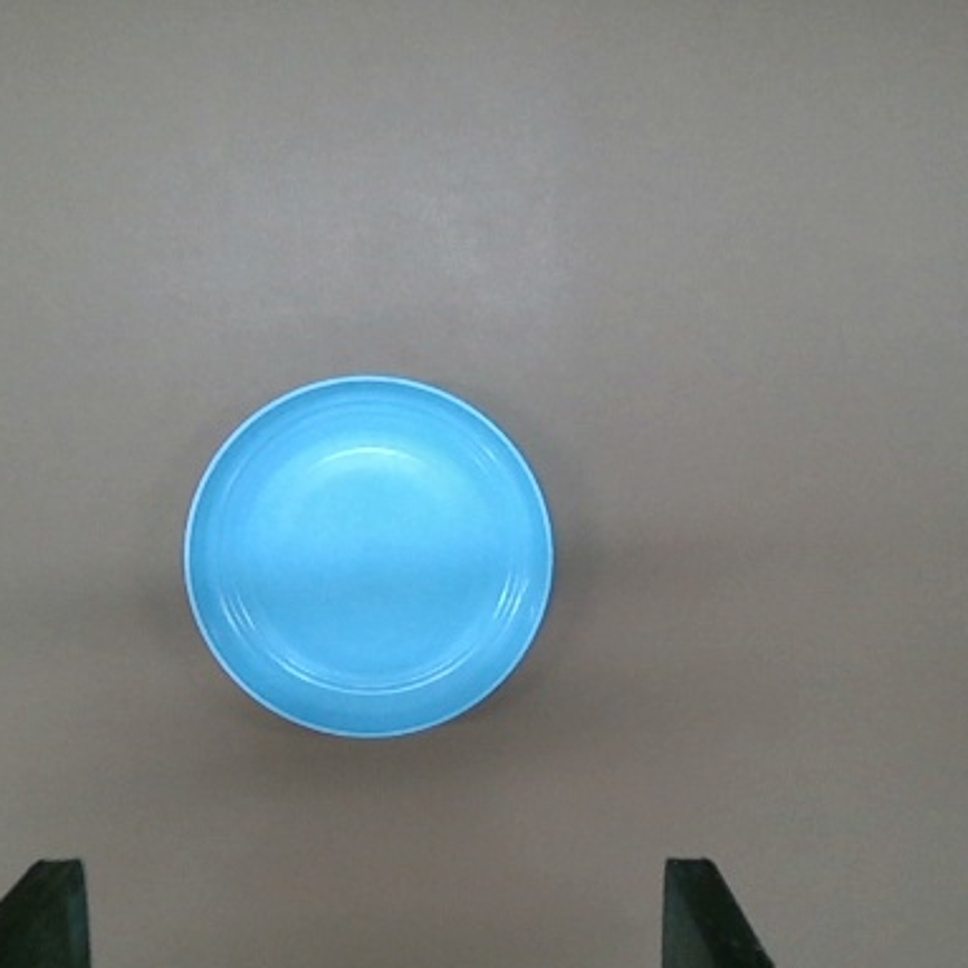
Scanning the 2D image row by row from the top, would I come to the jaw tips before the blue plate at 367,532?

No.

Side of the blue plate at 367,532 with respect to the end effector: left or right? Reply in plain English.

Aligning the TCP with the blue plate at 367,532 requires a shift to the left.

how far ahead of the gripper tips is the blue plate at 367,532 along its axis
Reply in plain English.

Ignoring sideways offset, the blue plate at 367,532 is ahead of the fingertips along the gripper's pointing direction by 383mm.

